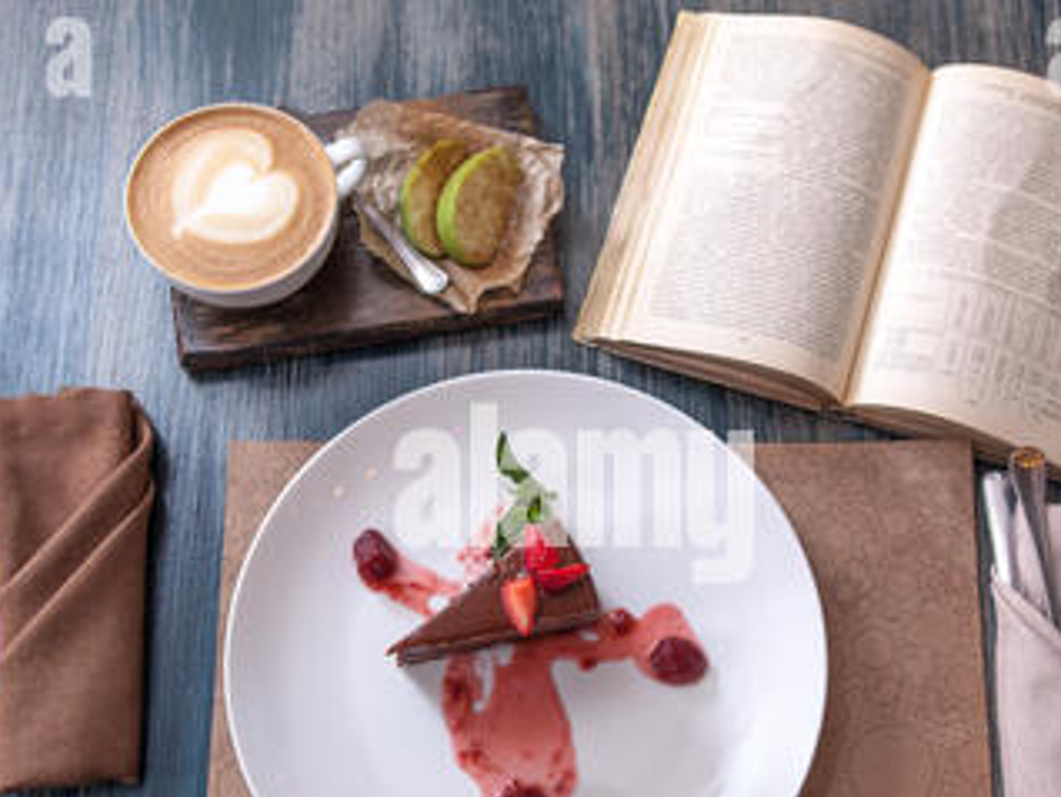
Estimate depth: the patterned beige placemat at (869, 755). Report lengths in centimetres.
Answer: I'd say 80.9 centimetres.
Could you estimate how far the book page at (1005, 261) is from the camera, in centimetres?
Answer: 85.4 centimetres.
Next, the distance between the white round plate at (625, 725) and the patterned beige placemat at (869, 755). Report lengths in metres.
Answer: I'd say 0.125 metres.
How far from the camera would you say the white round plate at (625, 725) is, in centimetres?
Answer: 81.0 centimetres, roughly.
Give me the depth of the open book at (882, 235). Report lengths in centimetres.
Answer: The open book at (882, 235) sits about 86.6 centimetres away.
